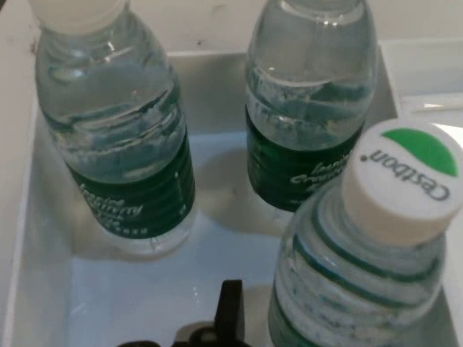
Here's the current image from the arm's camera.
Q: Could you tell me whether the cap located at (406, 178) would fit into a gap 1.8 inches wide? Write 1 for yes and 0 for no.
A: 1
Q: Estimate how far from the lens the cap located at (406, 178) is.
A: 13.7 centimetres.
